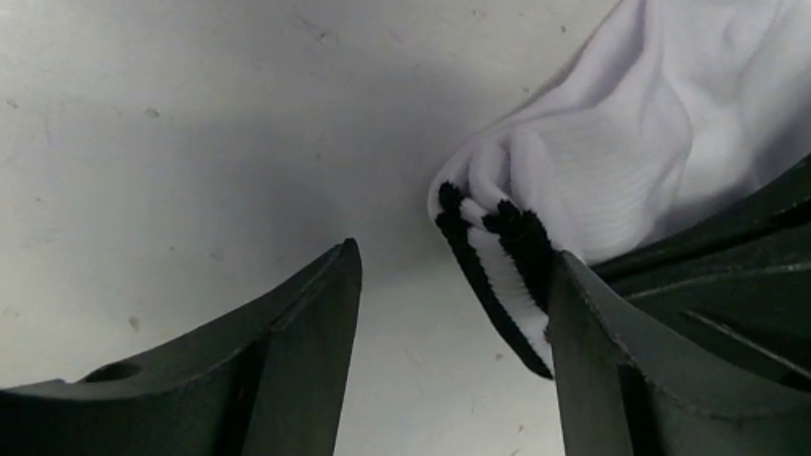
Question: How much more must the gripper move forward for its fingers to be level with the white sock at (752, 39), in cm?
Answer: About 6.5 centimeters

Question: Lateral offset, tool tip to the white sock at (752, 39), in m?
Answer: Right by 0.083 meters

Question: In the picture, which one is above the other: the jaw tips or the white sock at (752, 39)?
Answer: The white sock at (752, 39)

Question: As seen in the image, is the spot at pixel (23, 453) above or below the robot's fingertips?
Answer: Below

